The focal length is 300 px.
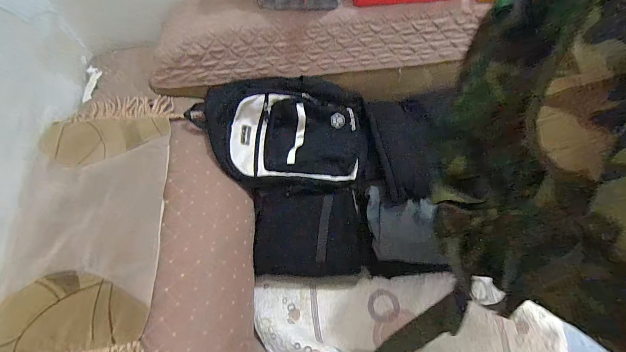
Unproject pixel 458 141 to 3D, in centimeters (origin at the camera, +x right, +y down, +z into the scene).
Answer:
(24.7, -5.8, 51.3)

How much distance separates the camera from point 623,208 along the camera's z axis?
33.7cm

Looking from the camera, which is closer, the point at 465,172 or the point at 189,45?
the point at 465,172

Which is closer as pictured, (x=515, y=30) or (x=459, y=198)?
(x=515, y=30)

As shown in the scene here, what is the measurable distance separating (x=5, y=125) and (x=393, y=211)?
103.1 cm

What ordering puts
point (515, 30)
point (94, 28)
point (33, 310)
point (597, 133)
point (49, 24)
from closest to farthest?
1. point (597, 133)
2. point (515, 30)
3. point (33, 310)
4. point (49, 24)
5. point (94, 28)

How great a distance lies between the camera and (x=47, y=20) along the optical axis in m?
0.904

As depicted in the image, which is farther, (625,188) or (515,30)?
(515,30)

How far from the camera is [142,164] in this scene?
0.763 metres

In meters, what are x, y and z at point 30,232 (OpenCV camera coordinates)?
(-0.632, 0.125, 0.677)

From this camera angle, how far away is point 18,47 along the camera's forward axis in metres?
0.798

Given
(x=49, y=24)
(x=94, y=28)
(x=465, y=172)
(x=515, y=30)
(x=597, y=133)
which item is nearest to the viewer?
(x=597, y=133)

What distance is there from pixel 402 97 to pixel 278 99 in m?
0.382

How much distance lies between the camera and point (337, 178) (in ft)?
2.833

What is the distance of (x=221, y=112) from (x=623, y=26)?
0.780 metres

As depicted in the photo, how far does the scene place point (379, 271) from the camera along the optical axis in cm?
84.2

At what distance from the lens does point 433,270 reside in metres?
0.832

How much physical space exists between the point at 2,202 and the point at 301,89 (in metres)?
0.790

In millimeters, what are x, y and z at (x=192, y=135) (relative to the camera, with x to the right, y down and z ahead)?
(-332, -112, 838)

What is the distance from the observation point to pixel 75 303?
60.1cm

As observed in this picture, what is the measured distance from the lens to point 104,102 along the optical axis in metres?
0.907

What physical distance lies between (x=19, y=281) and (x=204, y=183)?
0.426 meters

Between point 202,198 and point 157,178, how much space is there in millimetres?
119
